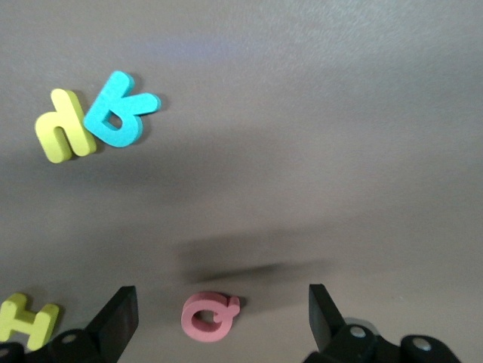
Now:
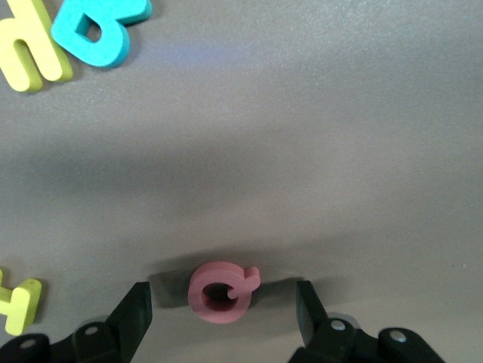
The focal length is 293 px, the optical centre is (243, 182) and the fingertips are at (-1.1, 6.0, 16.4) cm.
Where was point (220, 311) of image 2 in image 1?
[208, 332]
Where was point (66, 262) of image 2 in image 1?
[81, 289]
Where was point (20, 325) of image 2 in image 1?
[40, 343]
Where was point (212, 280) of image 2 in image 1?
[201, 308]
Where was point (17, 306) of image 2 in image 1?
[39, 327]
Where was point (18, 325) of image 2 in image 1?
[38, 343]
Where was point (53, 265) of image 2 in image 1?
[70, 292]
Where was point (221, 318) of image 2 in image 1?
[208, 338]
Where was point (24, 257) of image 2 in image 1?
[45, 286]
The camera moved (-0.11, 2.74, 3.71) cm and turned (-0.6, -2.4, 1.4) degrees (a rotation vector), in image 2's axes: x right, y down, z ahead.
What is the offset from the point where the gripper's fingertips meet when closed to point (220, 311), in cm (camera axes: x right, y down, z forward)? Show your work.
In image 1: (208, 332)
Lens distortion: small
Corrected for the turn = (208, 332) rotated by (0.6, 2.4, -1.4) degrees = (224, 328)
Disparity in y = 328 − 311 = 17 px
Pixels from centre = 328 − 182 = 146 px
Depth = (focal length × move down − pixels from centre × move ahead) / disparity = (293 × 2.74 − 146 × 3.71) / 17 = (802.82 − 541.66) / 17 = 261.16 / 17 = 15.4 cm
Right of the camera = (x − centre x) × depth / focal length = (220 − 243) × 15.4 / 293 = -1.2 cm
Down from the camera = (y − centre y) × depth / focal length = (311 − 182) × 15.4 / 293 = 6.8 cm
From the fingertips = (right, down, depth) − fingertips = (-1.2, 6.8, 15.4) − (-1.1, 6.0, 16.4) = (-0.1, 0.8, -1.0) cm
Is that point where the fingertips would close? yes
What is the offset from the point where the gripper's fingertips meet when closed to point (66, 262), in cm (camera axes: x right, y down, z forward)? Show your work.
In image 1: (81, 289)
Lens distortion: small
Corrected for the turn = (81, 289) rotated by (0.6, 2.4, -1.4) degrees = (100, 287)
Disparity in x = 100 − 66 = 34 px
Pixels from centre = 100 − 243 = -143 px
Depth = (focal length × move right − pixels from centre × move ahead) / disparity = (293 × (-0.11) − (-143) × 3.71) / 34 = (-32.23 − (-530.53)) / 34 = 498.3 / 34 = 14.7 cm
Right of the camera = (x − centre x) × depth / focal length = (66 − 243) × 14.7 / 293 = -8.9 cm
Down from the camera = (y − centre y) × depth / focal length = (262 − 182) × 14.7 / 293 = 4.0 cm
From the fingertips = (right, down, depth) − fingertips = (-8.9, 4.0, 14.7) − (-1.1, 6.0, 16.4) = (-7.8, -2.0, -1.7) cm
Is that point where the fingertips would close? no
